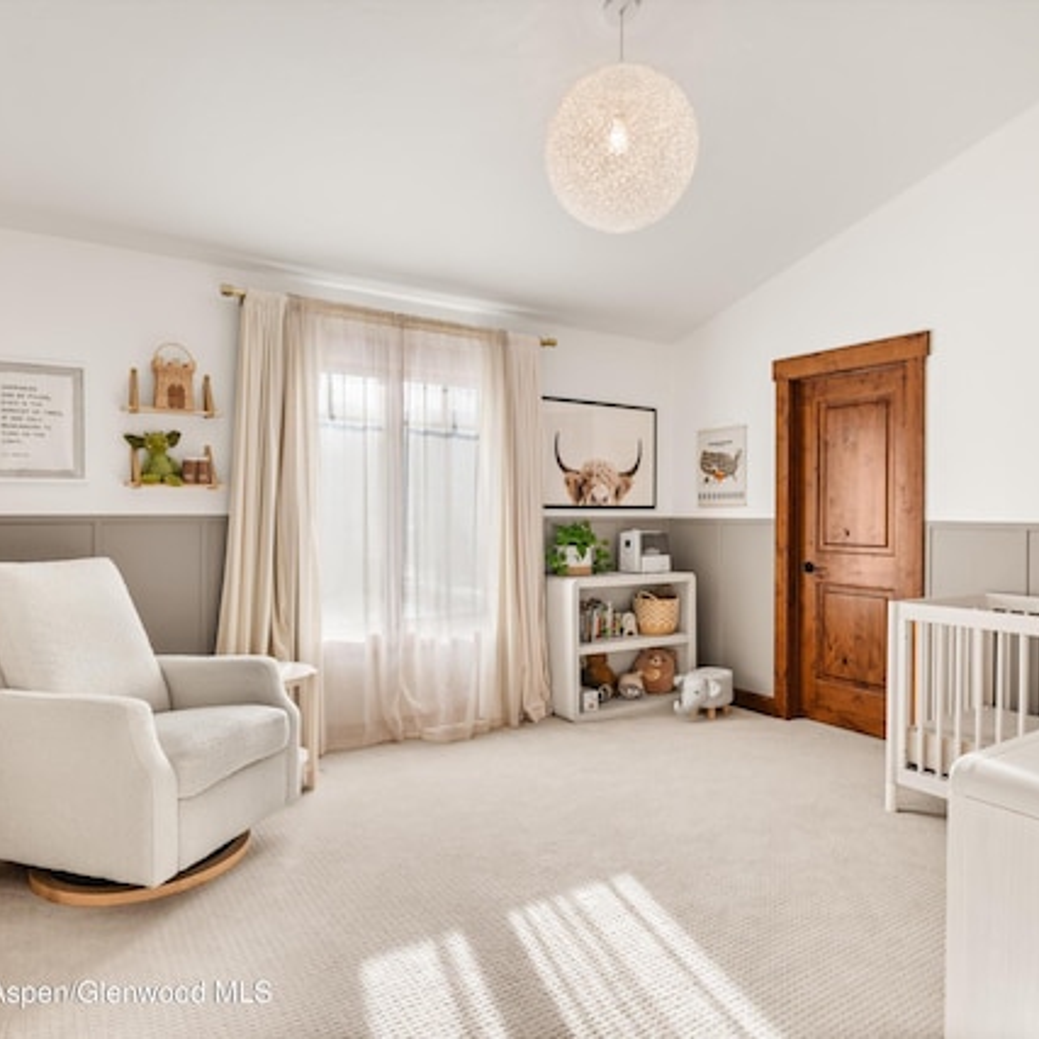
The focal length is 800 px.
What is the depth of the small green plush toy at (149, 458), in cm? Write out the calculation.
Endpoints: (123, 436), (181, 436)
Actual size ≈ 24.7 cm
Size in the image = 181 - 123 = 58 px
Depth = focal length · actual size / size in the image = 800 · 24.7 / 58 = 340.7 cm
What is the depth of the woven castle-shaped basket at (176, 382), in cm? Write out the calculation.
Endpoints: (173, 342), (173, 412)
Actual size ≈ 30.1 cm
Size in the image = 412 - 342 = 70 px
Depth = focal length · actual size / size in the image = 800 · 30.1 / 70 = 344.0 cm
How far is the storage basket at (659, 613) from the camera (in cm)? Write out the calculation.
Endpoints: (632, 611), (680, 611)
Actual size ≈ 28.4 cm
Size in the image = 680 - 632 = 48 px
Depth = focal length · actual size / size in the image = 800 · 28.4 / 48 = 473.3 cm
